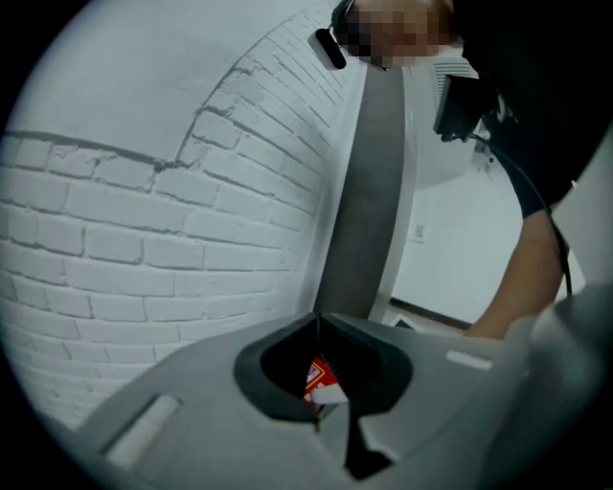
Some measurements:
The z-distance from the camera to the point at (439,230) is 2069 mm.
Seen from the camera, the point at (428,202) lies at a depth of 2217 mm.
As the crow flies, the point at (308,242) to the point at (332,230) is 97 mm.
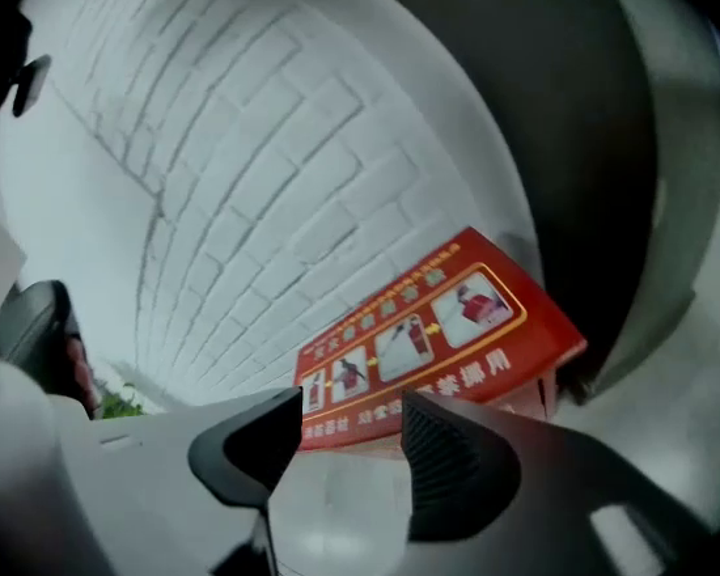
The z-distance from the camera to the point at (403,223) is 301 mm.
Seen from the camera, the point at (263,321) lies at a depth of 427 mm.
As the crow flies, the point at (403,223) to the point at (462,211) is 96 mm.
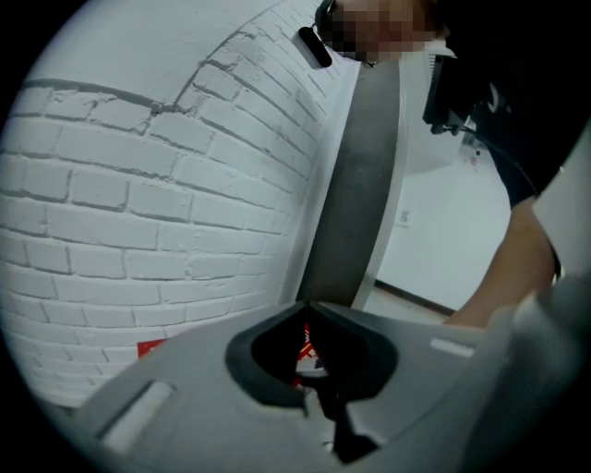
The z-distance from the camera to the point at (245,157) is 269 mm.
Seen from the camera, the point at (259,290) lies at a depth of 411 mm.
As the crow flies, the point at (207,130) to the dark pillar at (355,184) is 408 mm.
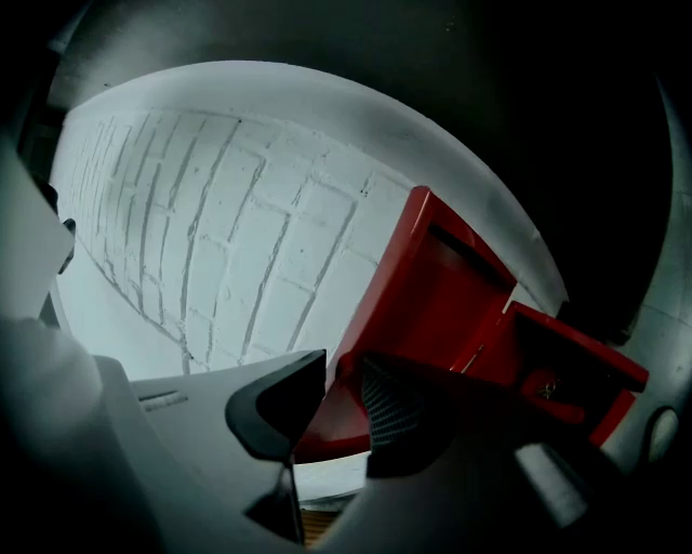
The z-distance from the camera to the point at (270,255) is 188 mm.
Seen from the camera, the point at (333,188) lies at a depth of 172 mm.
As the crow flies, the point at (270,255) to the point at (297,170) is 106 mm.
